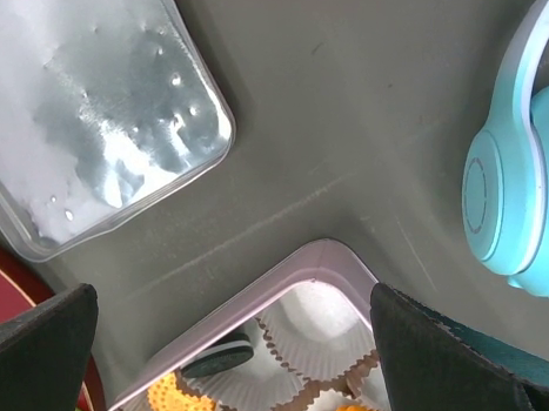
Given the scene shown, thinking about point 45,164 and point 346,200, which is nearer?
point 346,200

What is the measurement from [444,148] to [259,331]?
146mm

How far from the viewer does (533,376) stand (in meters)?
0.079

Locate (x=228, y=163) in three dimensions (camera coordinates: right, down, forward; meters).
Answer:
(-0.027, -0.024, 0.271)

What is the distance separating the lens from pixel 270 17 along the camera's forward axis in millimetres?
245

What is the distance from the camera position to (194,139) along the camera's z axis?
0.267 metres

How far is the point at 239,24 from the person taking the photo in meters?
0.249

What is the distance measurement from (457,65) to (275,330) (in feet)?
0.557

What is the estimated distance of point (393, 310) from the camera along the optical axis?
131mm

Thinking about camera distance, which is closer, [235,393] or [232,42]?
[232,42]

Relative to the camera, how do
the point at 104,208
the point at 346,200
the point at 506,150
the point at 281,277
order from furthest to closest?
the point at 104,208 > the point at 346,200 > the point at 281,277 > the point at 506,150

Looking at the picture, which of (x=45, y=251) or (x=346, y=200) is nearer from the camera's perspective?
(x=346, y=200)

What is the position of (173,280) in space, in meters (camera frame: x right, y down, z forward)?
(-0.067, 0.050, 0.300)

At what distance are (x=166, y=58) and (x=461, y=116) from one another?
0.159 metres

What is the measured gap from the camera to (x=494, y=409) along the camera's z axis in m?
0.080

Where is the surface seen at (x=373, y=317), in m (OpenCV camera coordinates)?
(0.032, 0.036, 0.149)

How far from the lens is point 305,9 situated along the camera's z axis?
0.241 meters

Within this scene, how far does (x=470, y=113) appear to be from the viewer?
23.9 cm

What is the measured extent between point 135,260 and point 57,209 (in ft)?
0.208

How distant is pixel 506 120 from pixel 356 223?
0.320 feet

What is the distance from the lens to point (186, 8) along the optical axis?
253 mm

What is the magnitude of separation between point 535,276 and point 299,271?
0.101 meters

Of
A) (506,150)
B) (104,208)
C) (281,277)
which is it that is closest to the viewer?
(506,150)
